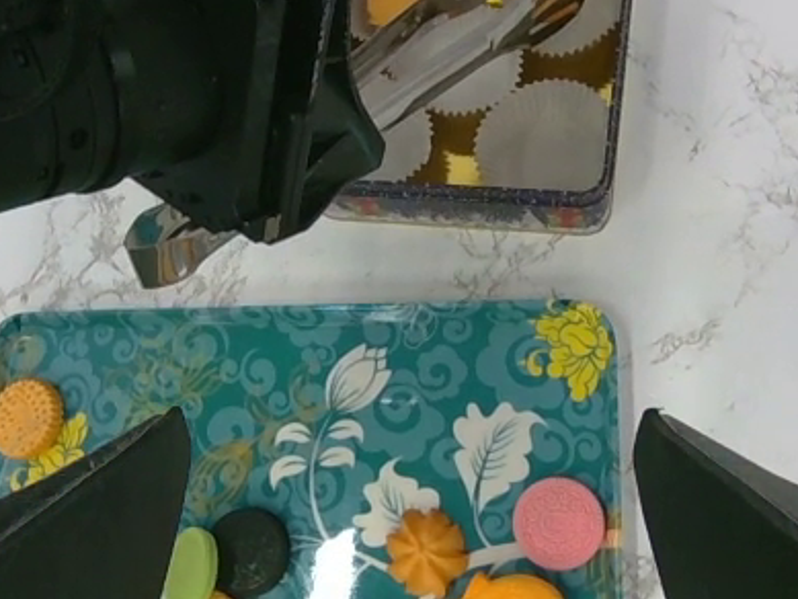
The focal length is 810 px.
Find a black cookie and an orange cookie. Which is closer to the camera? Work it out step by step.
Black cookie: at (249, 534), depth: about 42.0 cm
Orange cookie: at (25, 417), depth: about 47.3 cm
Compare the depths: 42.0 < 47.3
Closer: black cookie
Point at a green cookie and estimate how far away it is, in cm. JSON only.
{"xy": [189, 581], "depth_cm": 40.9}
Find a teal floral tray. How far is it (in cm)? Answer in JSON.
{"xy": [335, 417], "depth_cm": 44.0}
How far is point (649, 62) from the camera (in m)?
0.454
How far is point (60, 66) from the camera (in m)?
0.190
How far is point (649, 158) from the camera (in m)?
0.440
